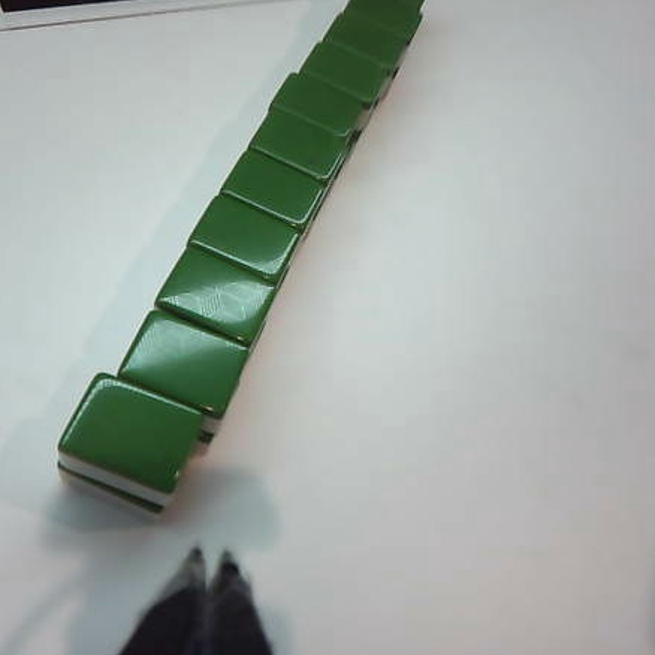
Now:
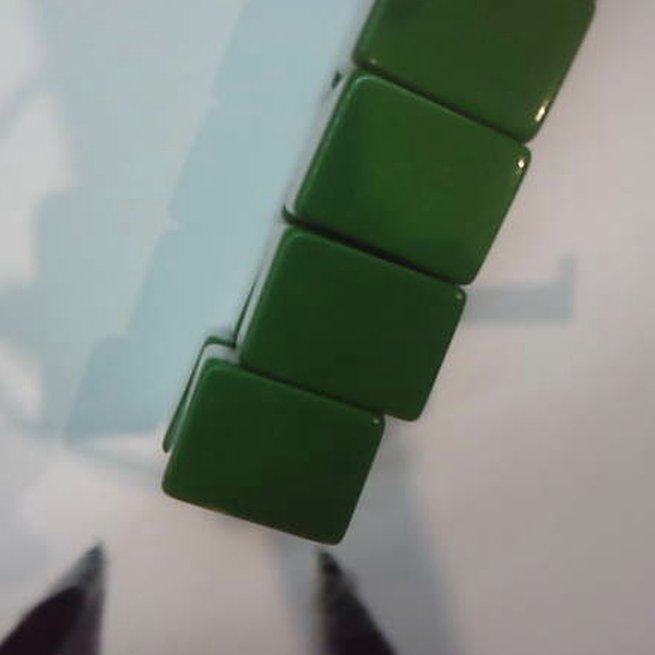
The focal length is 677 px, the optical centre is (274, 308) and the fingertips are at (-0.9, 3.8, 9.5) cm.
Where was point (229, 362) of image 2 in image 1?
[111, 376]
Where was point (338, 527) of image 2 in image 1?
[171, 477]
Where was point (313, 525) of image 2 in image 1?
[153, 477]
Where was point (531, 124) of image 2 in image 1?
[273, 272]
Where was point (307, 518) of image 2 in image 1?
[150, 471]
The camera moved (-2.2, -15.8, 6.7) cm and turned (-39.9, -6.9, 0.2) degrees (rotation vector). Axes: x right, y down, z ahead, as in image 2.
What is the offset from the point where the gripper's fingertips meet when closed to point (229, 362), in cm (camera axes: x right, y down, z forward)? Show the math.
In image 1: (111, 376)
Lens distortion: small
Corrected for the turn = (111, 376) rotated by (39.9, 6.9, -0.2) degrees = (174, -147)
Shift in y = -147 - 362 = -509 px
Pixels from centre = -147 - 308 = -455 px
Depth = (focal length * move down - pixels from centre * move ahead) / shift = (677 * (-15.8) - (-455) * 6.7) / (-509) = (-10696.6 - (-3048.5)) / (-509) = -7648.1 / (-509) = 15.0 cm
Right of the camera = (x - centre x) * depth / focal length = (229 - 274) * 15.0 / 677 = -1.0 cm
Down from the camera = (y - centre y) * depth / focal length = (362 - 308) * 15.0 / 677 = 1.2 cm
Offset = (right, down, depth) - fingertips = (-1.0, 1.2, 15.0) - (-0.9, 3.8, 9.5) = (-0.1, -2.6, 5.5) cm
Between the fingers? no
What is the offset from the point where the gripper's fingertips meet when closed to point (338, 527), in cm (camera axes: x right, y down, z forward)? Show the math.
In image 1: (171, 477)
Lens distortion: small
Corrected for the turn = (171, 477) rotated by (39.9, 6.9, -0.2) degrees = (252, -20)
Shift in y = -20 - 527 = -547 px
Pixels from centre = -20 - 308 = -328 px
Depth = (focal length * move down - pixels from centre * move ahead) / shift = (677 * (-15.8) - (-328) * 6.7) / (-547) = (-10696.6 - (-2197.6)) / (-547) = -8499 / (-547) = 15.5 cm
Right of the camera = (x - centre x) * depth / focal length = (338 - 274) * 15.5 / 677 = 1.5 cm
Down from the camera = (y - centre y) * depth / focal length = (527 - 308) * 15.5 / 677 = 5.0 cm
Offset = (right, down, depth) - fingertips = (1.5, 5.0, 15.5) - (-0.9, 3.8, 9.5) = (2.4, 1.2, 6.0) cm
Between the fingers? no
